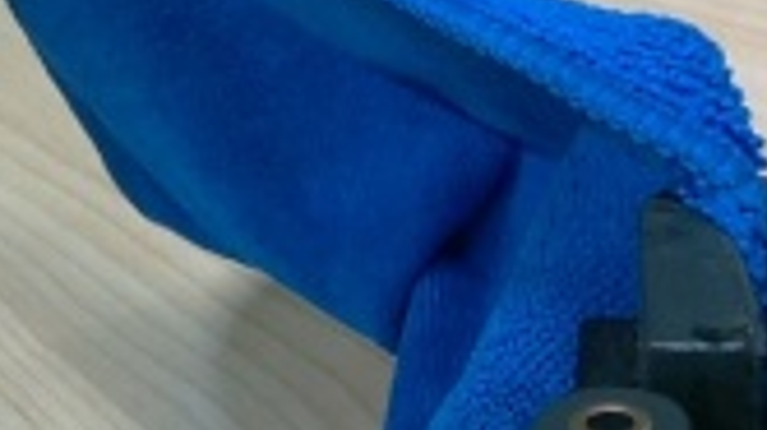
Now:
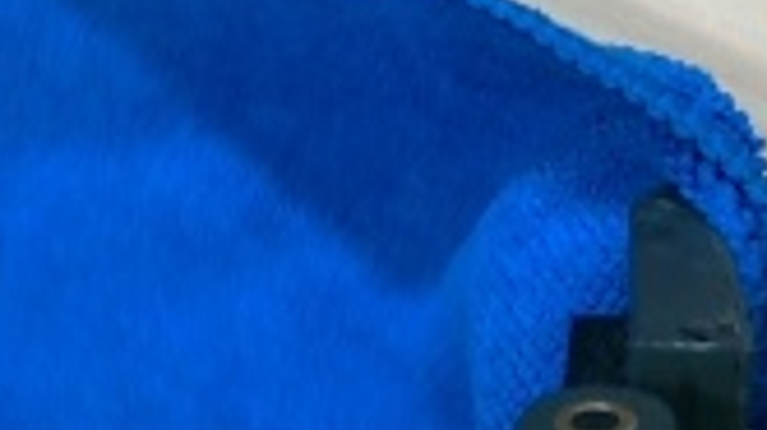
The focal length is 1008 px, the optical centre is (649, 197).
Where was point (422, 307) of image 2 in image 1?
hidden
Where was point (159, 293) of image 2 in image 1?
hidden
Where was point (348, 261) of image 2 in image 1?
hidden
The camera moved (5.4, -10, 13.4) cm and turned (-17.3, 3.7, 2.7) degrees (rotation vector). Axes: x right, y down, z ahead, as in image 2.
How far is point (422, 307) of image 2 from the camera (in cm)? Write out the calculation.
In image 1: hidden, so can't triangulate
Estimated depth ~ 17.7 cm
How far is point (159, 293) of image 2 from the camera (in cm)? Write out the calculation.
In image 1: hidden, so can't triangulate
Estimated depth ~ 18.6 cm
